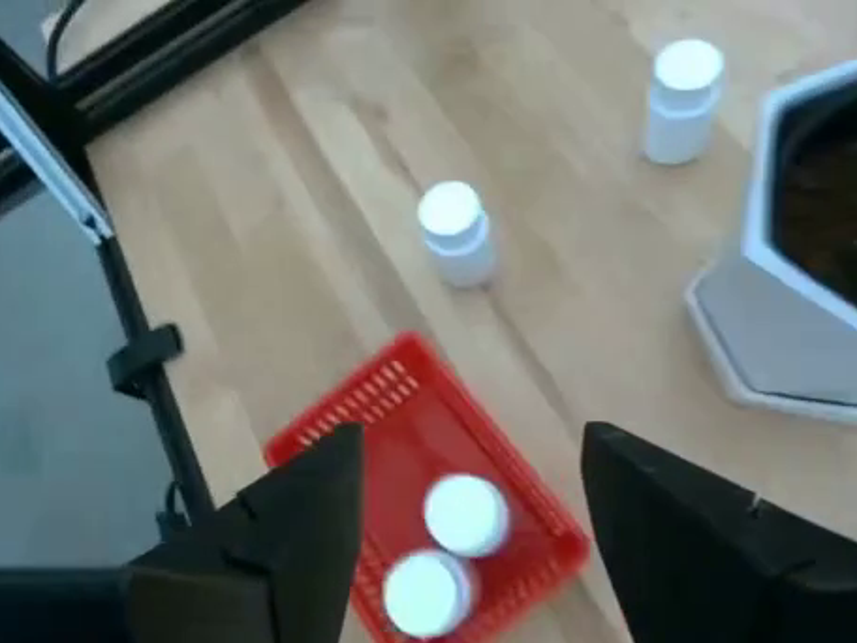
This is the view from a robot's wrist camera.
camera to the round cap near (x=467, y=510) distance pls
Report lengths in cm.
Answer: 29.2
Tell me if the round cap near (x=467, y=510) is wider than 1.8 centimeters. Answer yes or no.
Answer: Yes.
